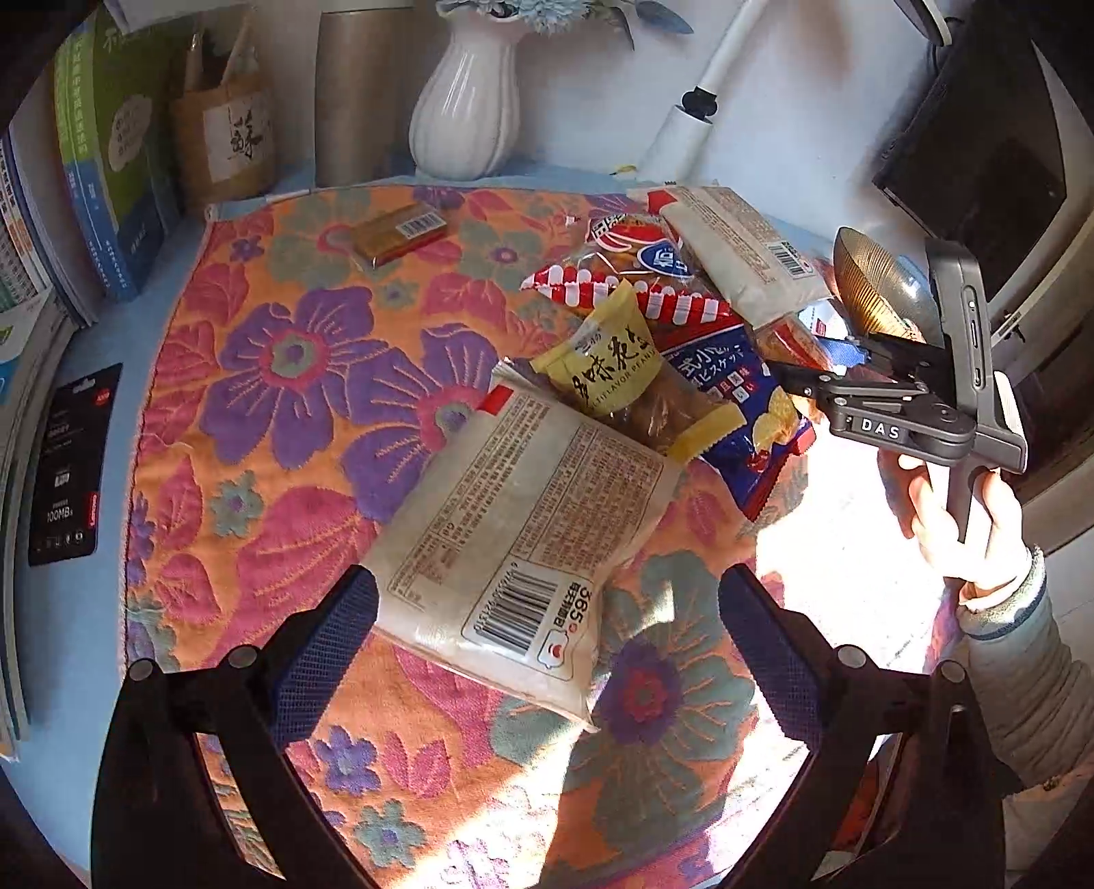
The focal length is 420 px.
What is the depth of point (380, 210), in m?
0.255
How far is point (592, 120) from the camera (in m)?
0.350
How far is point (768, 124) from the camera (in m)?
0.363
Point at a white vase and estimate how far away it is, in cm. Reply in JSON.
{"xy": [465, 122], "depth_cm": 25.0}
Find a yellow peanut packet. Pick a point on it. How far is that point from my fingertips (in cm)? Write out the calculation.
Where the fingertips would meet: pixel (546, 560), depth ~ 13.1 cm
Yellow peanut packet: pixel (609, 368), depth ~ 19.5 cm
Forward = object depth - fingertip depth = 19.5 - 13.1 = 6.4 cm
Right of the fingertips ~ 3.0 cm
Down from the fingertips ~ -7.3 cm
Distance = sqrt(forward**2 + right**2 + down**2) = sqrt(6.4**2 + 3.0**2 + (-7.3)**2) = 10.2 cm
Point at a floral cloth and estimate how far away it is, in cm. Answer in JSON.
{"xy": [309, 381], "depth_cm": 18.4}
